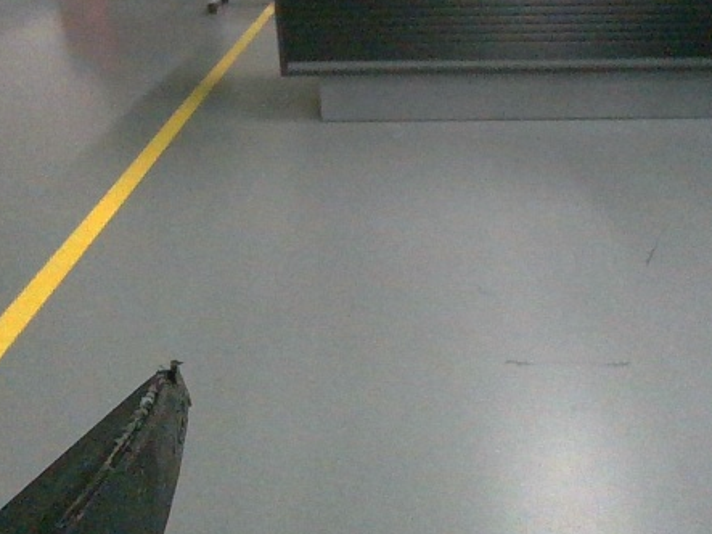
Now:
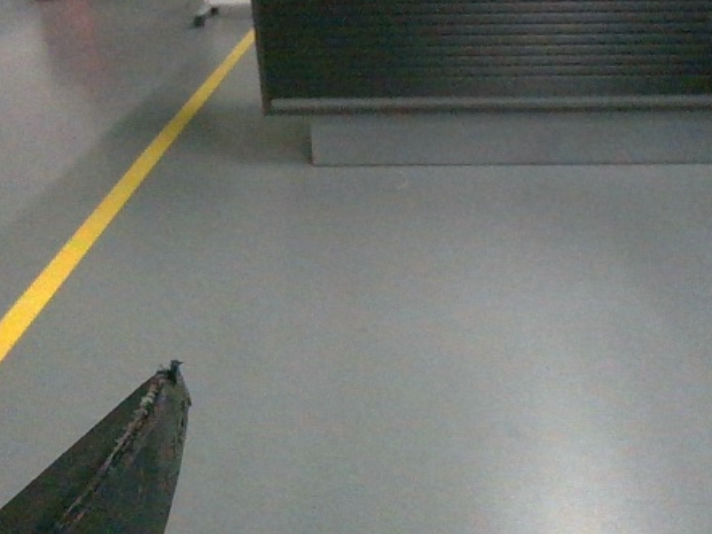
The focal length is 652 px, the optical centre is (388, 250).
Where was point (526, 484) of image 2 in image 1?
[503, 379]
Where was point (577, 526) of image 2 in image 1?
[544, 408]
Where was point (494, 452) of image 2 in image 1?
[476, 356]
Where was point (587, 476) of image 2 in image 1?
[554, 373]
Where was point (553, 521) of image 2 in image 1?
[524, 405]
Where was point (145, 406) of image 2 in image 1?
on the gripper
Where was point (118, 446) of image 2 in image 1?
on the gripper
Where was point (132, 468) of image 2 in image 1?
on the gripper
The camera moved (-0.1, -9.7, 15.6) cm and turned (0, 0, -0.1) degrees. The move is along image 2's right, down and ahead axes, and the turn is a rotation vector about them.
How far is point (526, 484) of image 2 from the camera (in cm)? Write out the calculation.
In image 1: (503, 379)
Lens distortion: small
Corrected for the turn = (503, 379) rotated by (0, 0, 0.1) degrees = (503, 379)
Disparity in y = 379 - 484 = -105 px
Pixels from centre = 379 - 250 = 129 px
Depth = (focal length * move down - pixels from centre * move ahead) / disparity = (652 * (-9.7) - 129 * 15.6) / (-105) = (-6324.4 - 2012.4) / (-105) = -8336.8 / (-105) = 79.4 cm
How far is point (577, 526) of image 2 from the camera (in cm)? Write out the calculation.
In image 1: (544, 408)
Lens distortion: small
Corrected for the turn = (544, 408) rotated by (0, 0, 0.1) degrees = (544, 408)
Disparity in y = 408 - 526 = -118 px
Pixels from centre = 408 - 250 = 158 px
Depth = (focal length * move down - pixels from centre * move ahead) / disparity = (652 * (-9.7) - 158 * 15.6) / (-118) = (-6324.4 - 2464.8) / (-118) = -8789.2 / (-118) = 74.5 cm
